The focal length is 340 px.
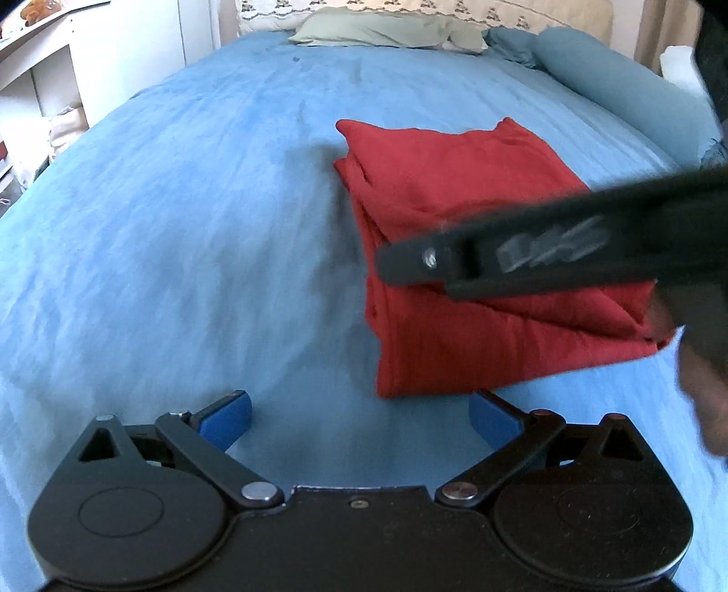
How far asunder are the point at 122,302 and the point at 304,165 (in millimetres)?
190

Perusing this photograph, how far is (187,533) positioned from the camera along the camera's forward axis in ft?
0.14

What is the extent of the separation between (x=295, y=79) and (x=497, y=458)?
649 millimetres

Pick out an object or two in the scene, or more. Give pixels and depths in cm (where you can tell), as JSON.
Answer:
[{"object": "blue bolster", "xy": [614, 86]}, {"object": "blue bedspread", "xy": [191, 218], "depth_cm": 22.8}, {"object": "red knit garment", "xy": [455, 170], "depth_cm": 23.9}, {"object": "green pillow", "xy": [382, 30], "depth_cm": 82.4}]

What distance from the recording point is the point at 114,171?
287mm

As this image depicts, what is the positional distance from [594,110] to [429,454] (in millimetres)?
873

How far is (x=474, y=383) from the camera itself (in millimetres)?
149

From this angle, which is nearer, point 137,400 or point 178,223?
point 137,400

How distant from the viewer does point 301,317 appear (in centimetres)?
17.7

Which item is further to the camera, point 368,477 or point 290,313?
point 290,313

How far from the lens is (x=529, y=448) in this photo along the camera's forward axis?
0.07 meters

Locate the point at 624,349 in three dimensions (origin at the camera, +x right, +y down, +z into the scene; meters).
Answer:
(0.165, 0.021, 0.161)

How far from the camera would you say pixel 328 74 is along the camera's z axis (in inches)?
20.41

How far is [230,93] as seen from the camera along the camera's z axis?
17.60 inches

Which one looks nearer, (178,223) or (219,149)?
(178,223)

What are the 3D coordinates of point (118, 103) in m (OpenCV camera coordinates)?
(-0.650, -0.573, 0.607)

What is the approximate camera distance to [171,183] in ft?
0.86

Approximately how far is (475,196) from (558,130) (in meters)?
0.38
